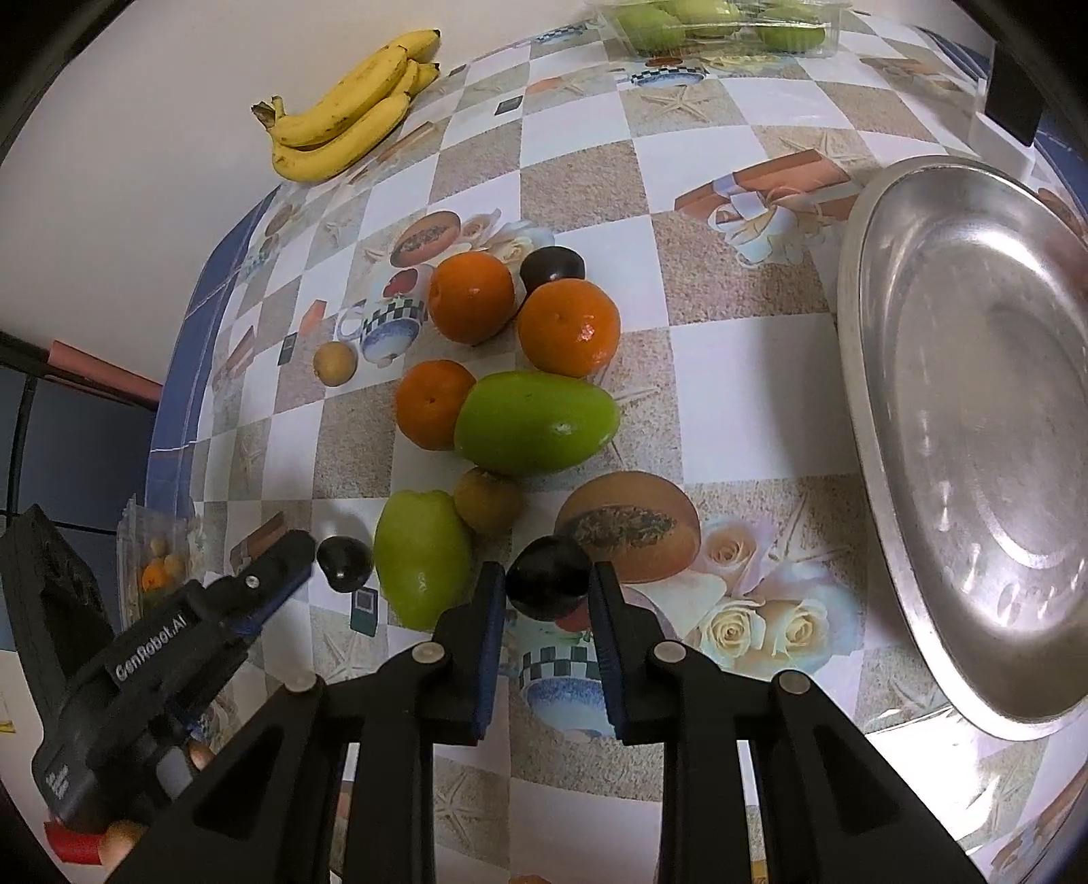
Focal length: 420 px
At a constant speed, which of the lone brown fruit at (334,363) or the dark plum would the camera reach later if heading straight for it?
Options: the dark plum | the lone brown fruit
the lone brown fruit
If the image were spun a whole turn in its own plane, would the lone brown fruit at (334,363) lie to the right or left of the dark plum?
Options: right | left
left
If the camera faces along -z, as in OpenGL, which would have the smaller z coordinate, the lone brown fruit at (334,363) or the big green fruit at (536,422)?
Options: the lone brown fruit | the big green fruit
the lone brown fruit
Copying the photo's arrangement of the dark plum and the lone brown fruit at (334,363) onto a shelf, which side would the lone brown fruit at (334,363) occupy, right or left?
Options: left | right
left
